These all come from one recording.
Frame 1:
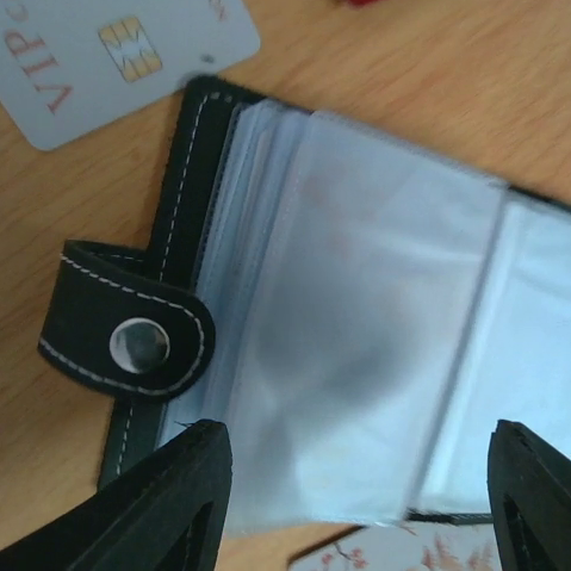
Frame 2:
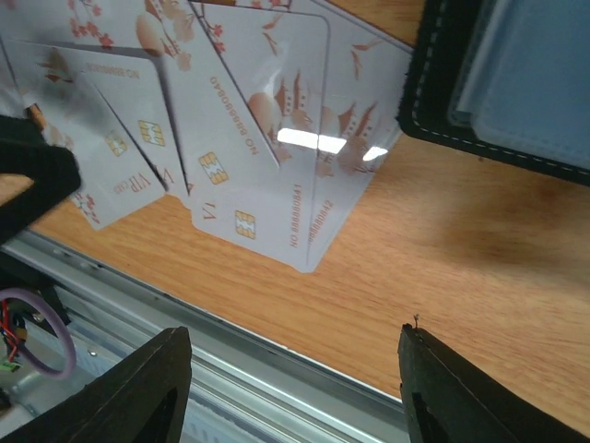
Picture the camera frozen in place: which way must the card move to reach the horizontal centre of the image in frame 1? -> right
